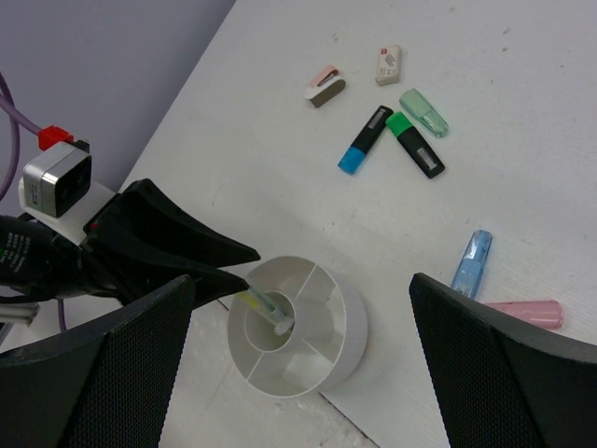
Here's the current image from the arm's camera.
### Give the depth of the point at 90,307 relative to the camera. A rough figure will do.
69 centimetres, roughly.

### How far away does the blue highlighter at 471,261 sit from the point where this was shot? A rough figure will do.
That's 40 centimetres.

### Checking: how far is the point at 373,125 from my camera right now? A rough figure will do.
About 51 centimetres from the camera.

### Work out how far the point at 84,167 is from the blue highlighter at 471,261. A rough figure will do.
The distance is about 38 centimetres.

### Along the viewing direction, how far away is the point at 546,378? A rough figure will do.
About 7 centimetres.

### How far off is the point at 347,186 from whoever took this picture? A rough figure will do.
Somewhere near 51 centimetres.

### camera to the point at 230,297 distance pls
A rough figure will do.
I'd estimate 55 centimetres.

